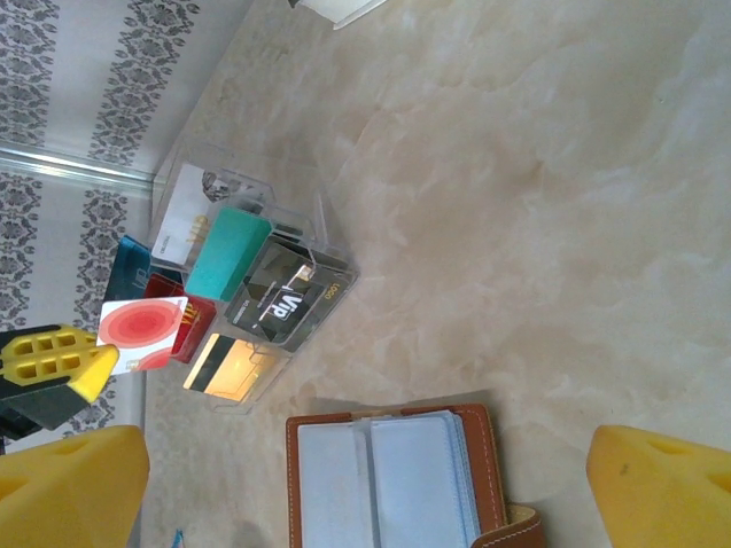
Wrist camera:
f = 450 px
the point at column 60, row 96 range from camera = 649 mm
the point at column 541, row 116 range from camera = 190 mm
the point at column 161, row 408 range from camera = 638 mm
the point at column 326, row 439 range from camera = 267 mm
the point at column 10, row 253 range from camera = 720 mm
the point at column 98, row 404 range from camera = 735 mm
